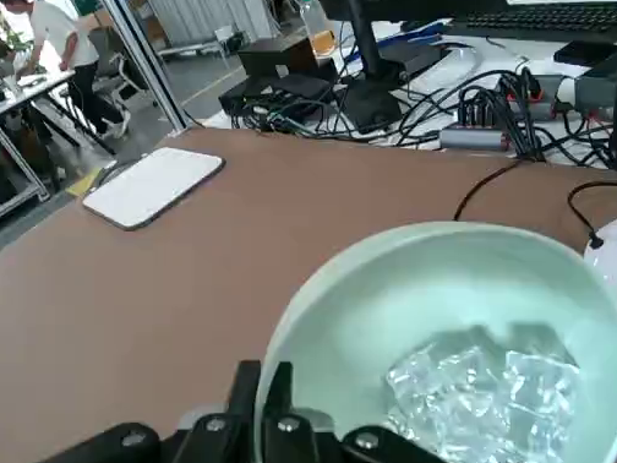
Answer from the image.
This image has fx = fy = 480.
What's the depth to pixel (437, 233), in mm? 148 mm
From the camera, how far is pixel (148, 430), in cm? 10.6 cm
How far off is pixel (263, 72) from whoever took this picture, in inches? 45.3 in
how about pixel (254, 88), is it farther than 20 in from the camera yes
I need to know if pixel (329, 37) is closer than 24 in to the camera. no
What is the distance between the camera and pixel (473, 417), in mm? 170 mm
